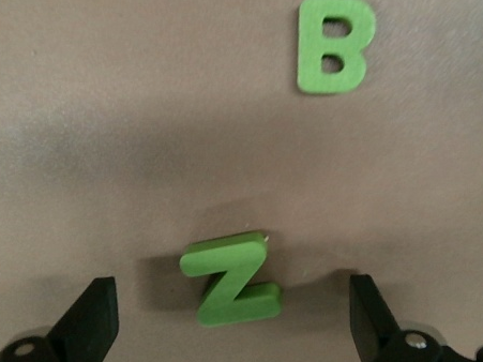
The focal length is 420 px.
<question>What's the end-effector-frame vertical offset between the gripper's line and the green letter at (349, 10)? Answer in a sentence.</question>
<answer>Nudge it 0.103 m up.</answer>
<question>gripper to the green letter at (349, 10): go left or go right? Tell me briefly.</question>
<answer>Going by the photo, right.</answer>
<question>Where along the depth axis is the green letter at (349, 10), counting from the camera? Tell me briefly.</question>
<answer>0.134 m from the camera.</answer>
